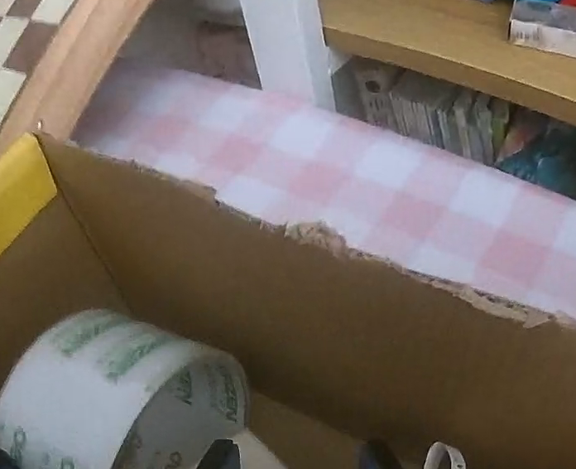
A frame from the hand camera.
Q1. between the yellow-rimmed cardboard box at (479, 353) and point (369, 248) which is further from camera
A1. point (369, 248)

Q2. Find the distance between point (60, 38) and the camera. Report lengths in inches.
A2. 11.7 inches

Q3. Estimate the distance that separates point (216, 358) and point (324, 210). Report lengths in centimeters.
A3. 12.9 centimeters

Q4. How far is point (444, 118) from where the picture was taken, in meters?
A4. 0.373 meters

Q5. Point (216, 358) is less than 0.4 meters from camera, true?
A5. yes

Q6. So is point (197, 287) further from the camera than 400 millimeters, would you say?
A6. no

